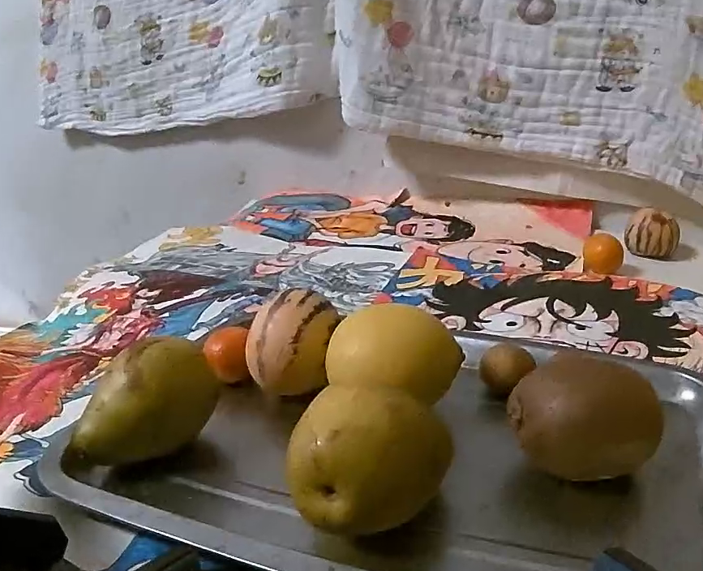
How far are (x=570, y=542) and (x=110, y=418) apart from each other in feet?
0.635

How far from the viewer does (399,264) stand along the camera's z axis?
19.48 inches

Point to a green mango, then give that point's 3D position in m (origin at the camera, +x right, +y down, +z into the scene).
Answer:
(147,401), at (-0.087, 0.046, 0.244)

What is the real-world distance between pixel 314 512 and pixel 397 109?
456 millimetres

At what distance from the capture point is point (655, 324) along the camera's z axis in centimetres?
37.3

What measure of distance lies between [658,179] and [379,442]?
455 millimetres

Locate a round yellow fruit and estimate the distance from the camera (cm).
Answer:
[395, 352], 26.7 cm

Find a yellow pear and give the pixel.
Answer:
(366, 457)

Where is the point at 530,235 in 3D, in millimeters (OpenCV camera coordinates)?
(169, -51, 564)

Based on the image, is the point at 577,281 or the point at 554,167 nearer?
the point at 577,281

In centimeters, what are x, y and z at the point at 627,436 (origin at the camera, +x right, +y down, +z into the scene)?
(10.5, 5.5, 20.8)

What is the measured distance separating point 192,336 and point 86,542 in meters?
0.197

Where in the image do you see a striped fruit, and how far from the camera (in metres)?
(652,232), 0.490 metres

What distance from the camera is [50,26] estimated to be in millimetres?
770

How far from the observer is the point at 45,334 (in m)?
0.426

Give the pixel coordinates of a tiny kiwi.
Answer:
(508, 368)

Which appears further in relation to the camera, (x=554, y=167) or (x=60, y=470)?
(x=554, y=167)

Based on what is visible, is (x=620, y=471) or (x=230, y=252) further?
(x=230, y=252)

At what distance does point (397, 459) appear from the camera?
186 mm

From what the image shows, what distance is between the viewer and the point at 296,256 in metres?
0.533

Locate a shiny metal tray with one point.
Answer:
(675, 547)

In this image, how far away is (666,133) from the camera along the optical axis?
0.494 metres

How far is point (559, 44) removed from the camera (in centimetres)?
51.6
